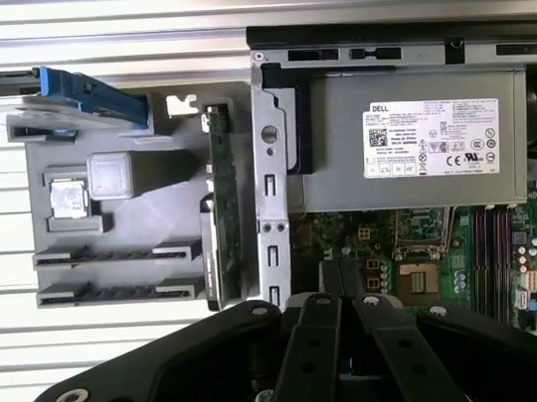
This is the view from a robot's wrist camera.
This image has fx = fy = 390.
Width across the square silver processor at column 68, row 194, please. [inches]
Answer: About 1.4 inches
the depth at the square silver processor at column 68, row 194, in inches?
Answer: About 14.1 inches
